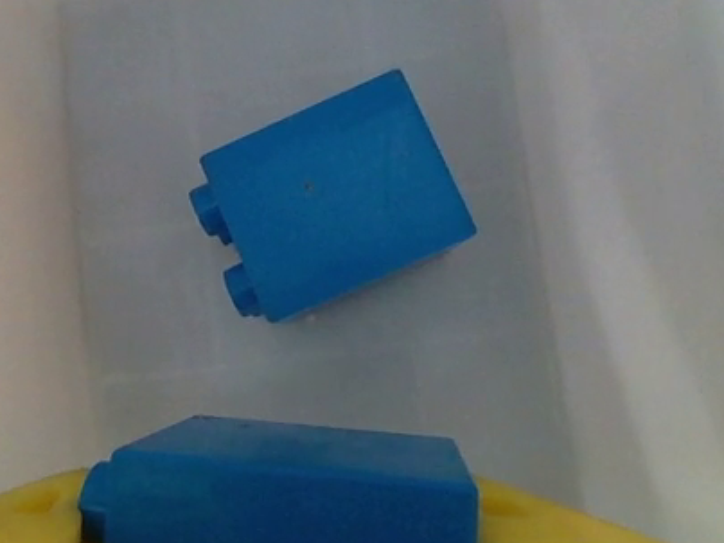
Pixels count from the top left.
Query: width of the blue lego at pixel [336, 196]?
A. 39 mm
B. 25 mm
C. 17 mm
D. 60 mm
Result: A.
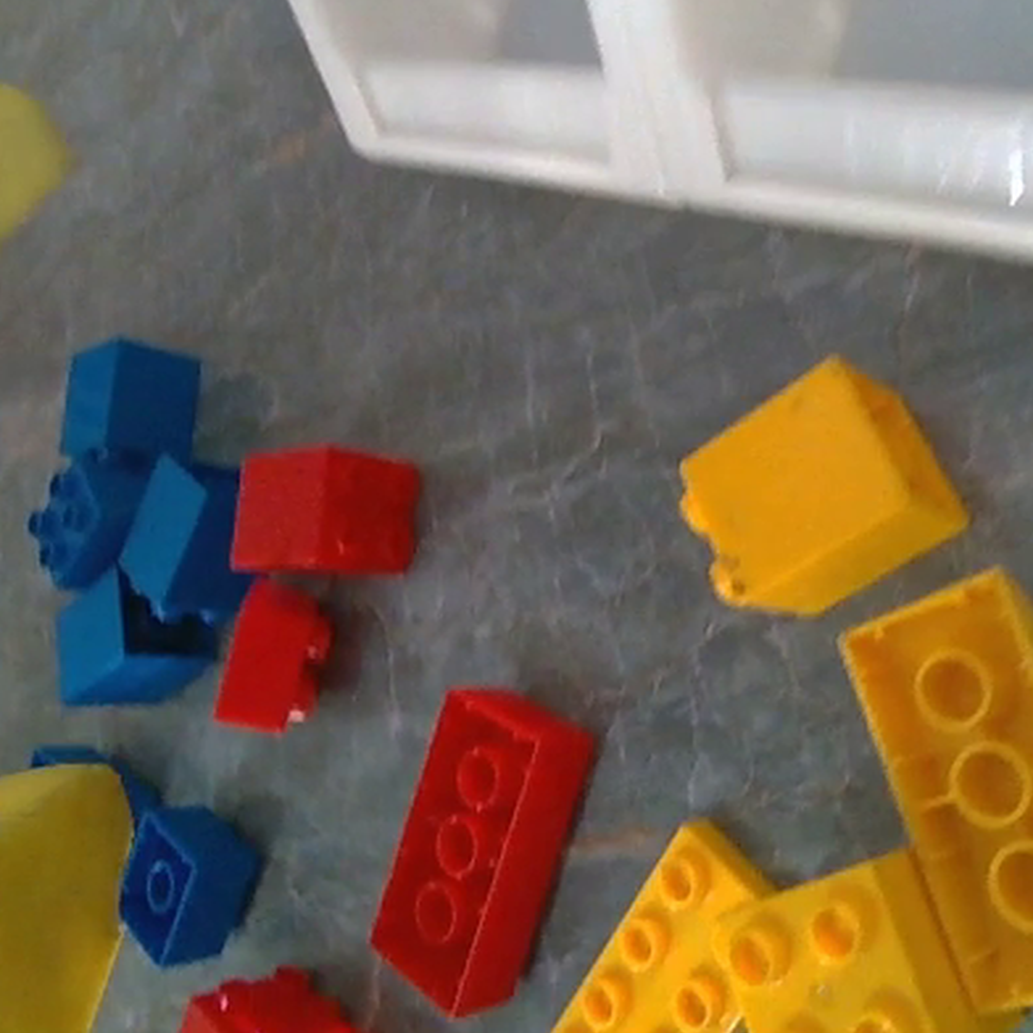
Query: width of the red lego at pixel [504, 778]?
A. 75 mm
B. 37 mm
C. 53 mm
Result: B.
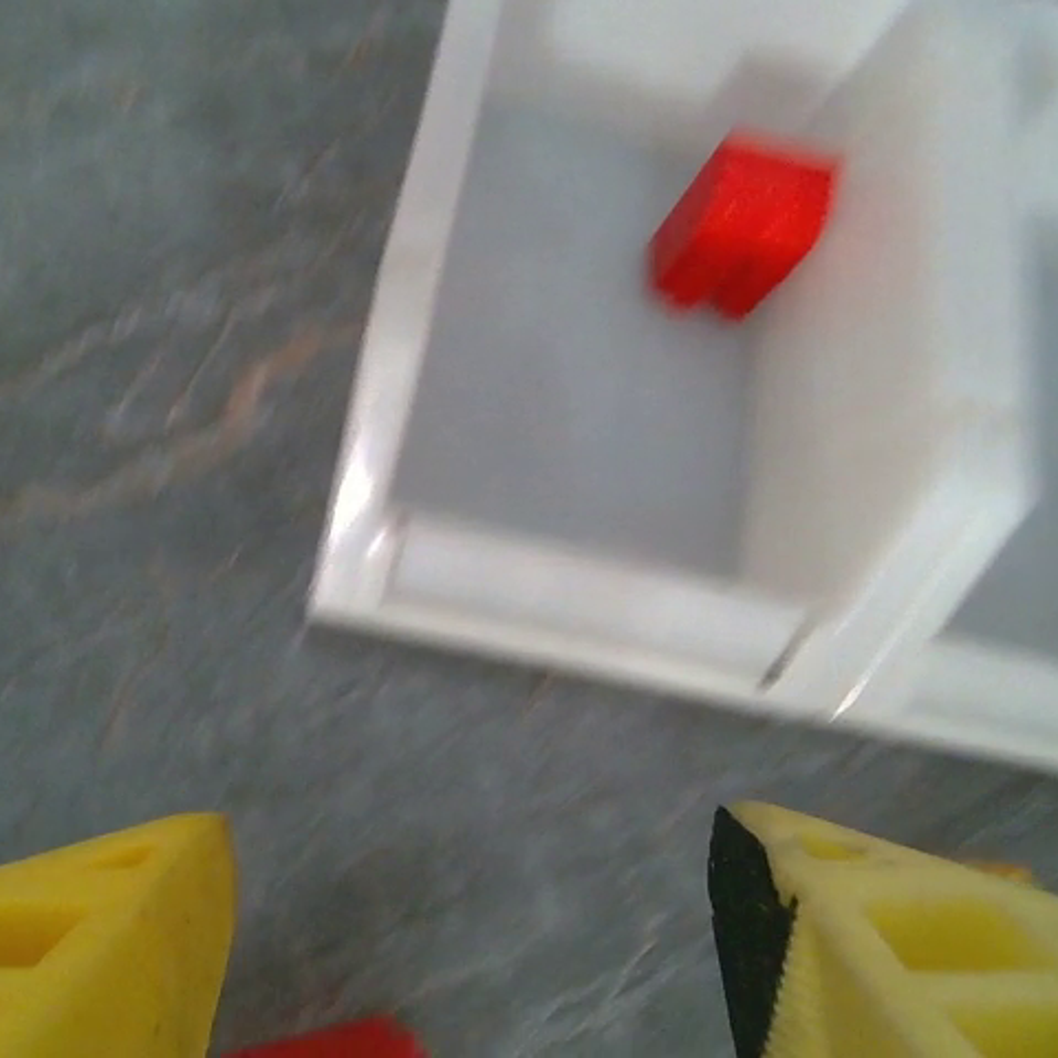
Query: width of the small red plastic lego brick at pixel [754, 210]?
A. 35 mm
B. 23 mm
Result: A.
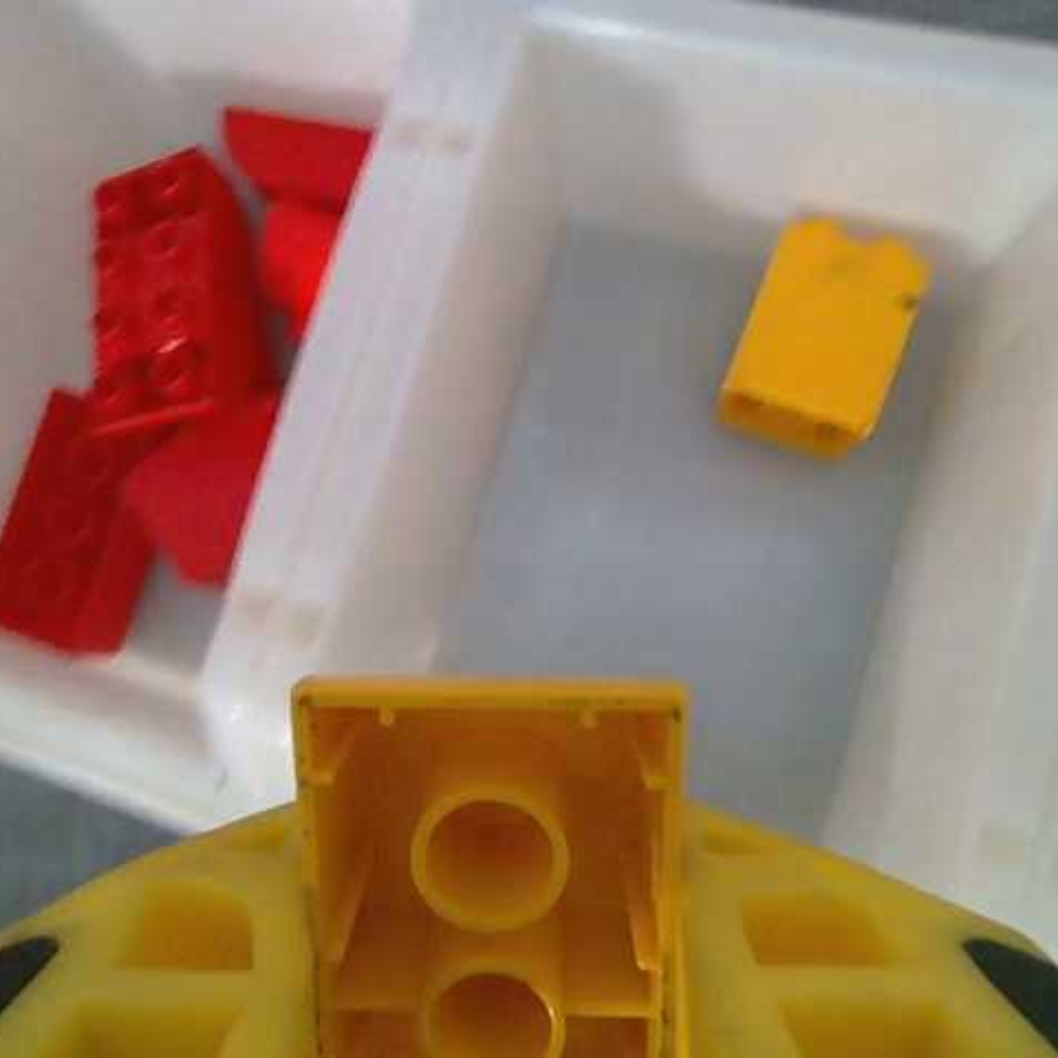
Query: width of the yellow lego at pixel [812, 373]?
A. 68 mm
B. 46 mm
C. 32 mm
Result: C.
